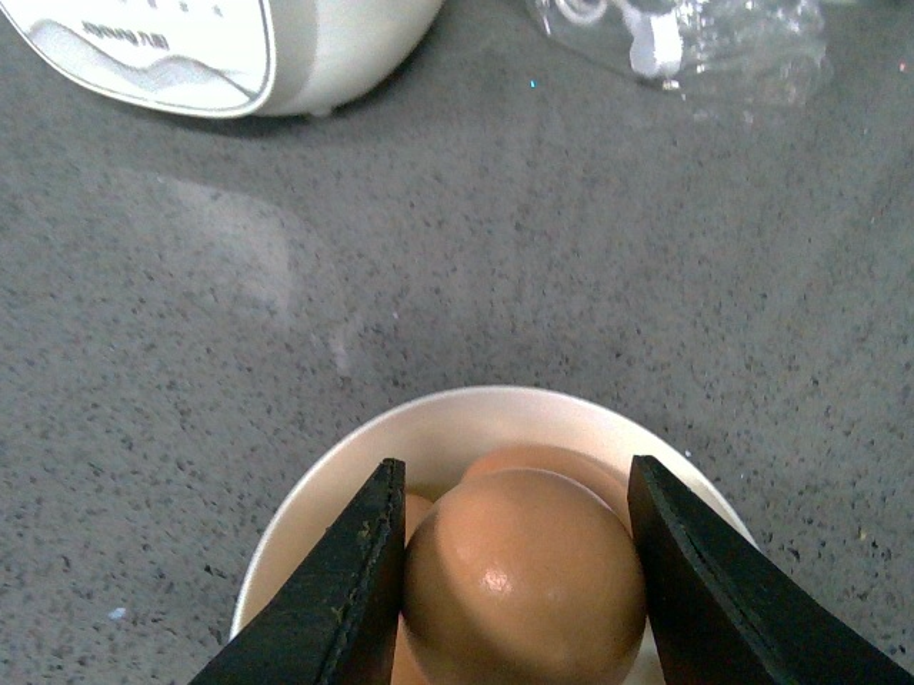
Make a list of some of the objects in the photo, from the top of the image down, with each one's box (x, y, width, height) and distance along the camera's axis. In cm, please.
- white appliance: [0, 0, 443, 118]; 24.9 cm
- clear plastic bottle: [527, 0, 304, 104]; 30.9 cm
- white bowl: [258, 0, 185, 116]; 26.1 cm
- white bowl: [231, 387, 523, 298]; 15.0 cm

